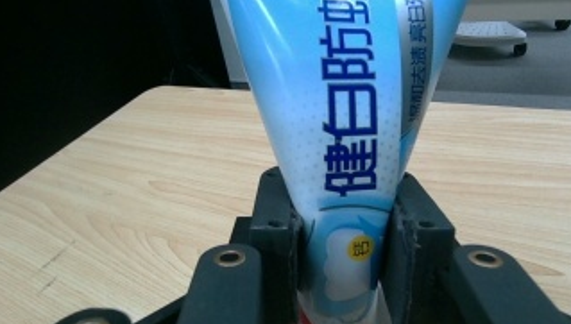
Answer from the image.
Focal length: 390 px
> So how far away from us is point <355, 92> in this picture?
Approx. 74 mm.
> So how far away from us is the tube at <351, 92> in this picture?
Approx. 74 mm.
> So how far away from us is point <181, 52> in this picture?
Approx. 1506 mm.
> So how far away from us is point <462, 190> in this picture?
Approx. 280 mm.
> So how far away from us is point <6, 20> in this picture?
Approx. 1121 mm.
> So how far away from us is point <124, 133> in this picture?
Approx. 464 mm.
